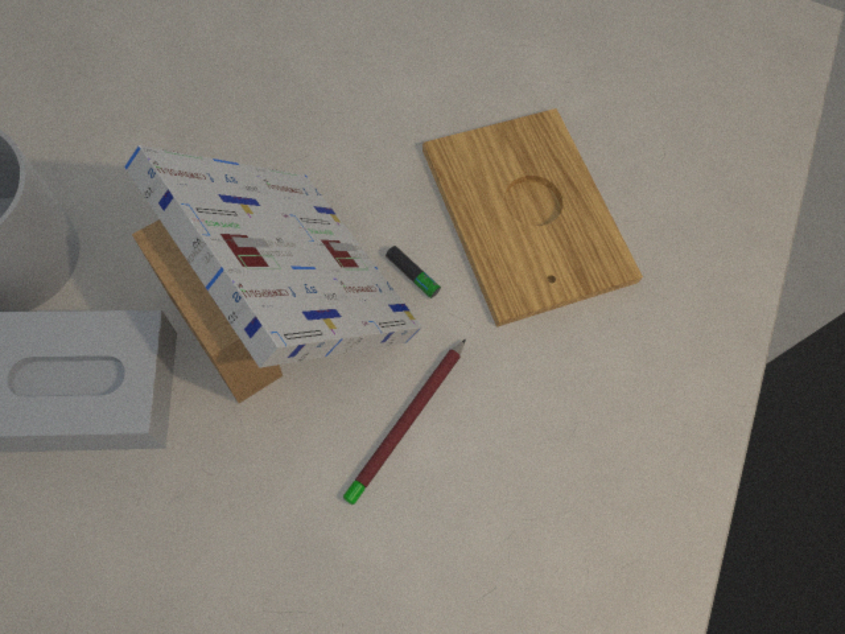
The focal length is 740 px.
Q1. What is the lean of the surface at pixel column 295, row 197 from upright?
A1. roughly 42°

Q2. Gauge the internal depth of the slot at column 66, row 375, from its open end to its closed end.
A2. roughly 0.8 cm

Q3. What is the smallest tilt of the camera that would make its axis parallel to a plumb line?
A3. roughly 23°

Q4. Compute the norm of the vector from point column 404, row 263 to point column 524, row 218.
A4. roughly 9.7 cm

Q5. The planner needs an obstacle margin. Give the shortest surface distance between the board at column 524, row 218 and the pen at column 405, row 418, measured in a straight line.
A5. roughly 2.5 cm

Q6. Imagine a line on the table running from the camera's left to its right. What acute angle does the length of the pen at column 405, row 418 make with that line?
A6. roughly 55°

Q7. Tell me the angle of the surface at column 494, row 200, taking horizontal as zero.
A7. roughly 0°

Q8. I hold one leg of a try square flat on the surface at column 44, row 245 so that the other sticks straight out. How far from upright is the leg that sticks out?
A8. roughly 90°

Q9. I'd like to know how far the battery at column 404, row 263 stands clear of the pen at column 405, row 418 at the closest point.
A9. roughly 3.7 cm

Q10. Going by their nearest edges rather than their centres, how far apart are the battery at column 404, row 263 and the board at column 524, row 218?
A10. roughly 2.7 cm

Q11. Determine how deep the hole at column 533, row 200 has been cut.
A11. roughly 0.8 cm

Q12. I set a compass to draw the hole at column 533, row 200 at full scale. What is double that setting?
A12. roughly 4.2 cm

